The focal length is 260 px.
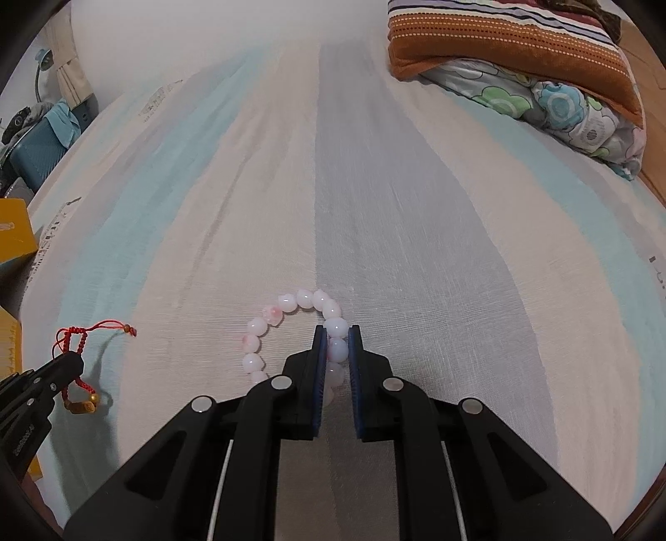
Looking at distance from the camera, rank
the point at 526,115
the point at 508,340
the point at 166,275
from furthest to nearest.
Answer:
1. the point at 526,115
2. the point at 166,275
3. the point at 508,340

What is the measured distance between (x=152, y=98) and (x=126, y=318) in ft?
2.77

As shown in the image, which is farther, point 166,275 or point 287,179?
point 287,179

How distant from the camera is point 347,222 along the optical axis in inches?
7.95

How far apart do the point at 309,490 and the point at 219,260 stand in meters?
0.17

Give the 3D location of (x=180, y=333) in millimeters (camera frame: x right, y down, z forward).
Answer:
(-109, 42, 146)

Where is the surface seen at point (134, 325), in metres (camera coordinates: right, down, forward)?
(-0.158, 0.042, 0.147)

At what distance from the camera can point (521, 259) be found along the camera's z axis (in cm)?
17.9

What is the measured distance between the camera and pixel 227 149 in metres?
0.29

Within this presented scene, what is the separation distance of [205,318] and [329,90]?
1.582 ft

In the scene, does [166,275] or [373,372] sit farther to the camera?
[166,275]

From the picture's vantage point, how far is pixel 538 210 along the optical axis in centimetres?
21.7

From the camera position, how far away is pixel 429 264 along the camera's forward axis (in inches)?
6.97

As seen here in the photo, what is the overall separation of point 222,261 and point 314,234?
74mm

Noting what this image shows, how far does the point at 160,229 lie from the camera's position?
0.21 meters

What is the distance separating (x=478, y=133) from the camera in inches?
12.89

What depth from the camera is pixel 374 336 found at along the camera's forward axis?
148 millimetres

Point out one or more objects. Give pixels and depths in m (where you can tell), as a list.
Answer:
- pink-white bead bracelet (287, 302)
- teal bag (38, 154)
- striped bedsheet (375, 208): 0.212 m
